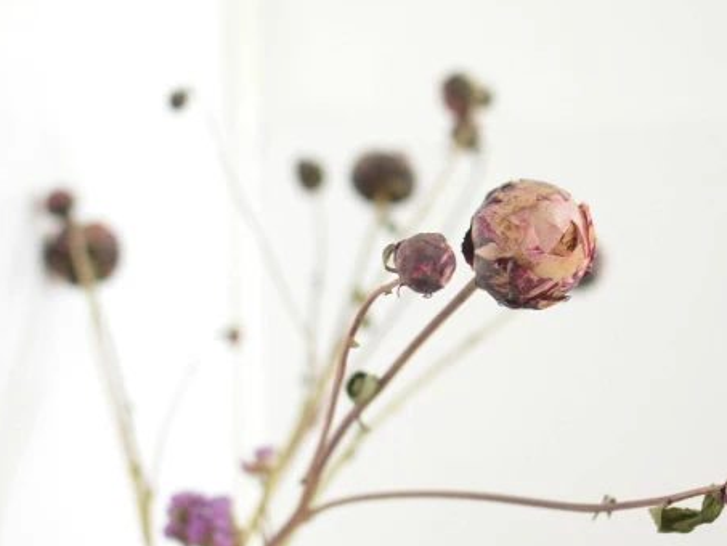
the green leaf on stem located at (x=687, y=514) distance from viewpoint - 26.8 inches.
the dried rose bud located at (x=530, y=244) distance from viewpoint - 23.9 inches.
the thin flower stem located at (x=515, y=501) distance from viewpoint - 28.0 inches.
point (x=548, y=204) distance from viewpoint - 24.0 inches.
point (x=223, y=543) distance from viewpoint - 34.1 inches.
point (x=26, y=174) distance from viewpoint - 37.4 inches.
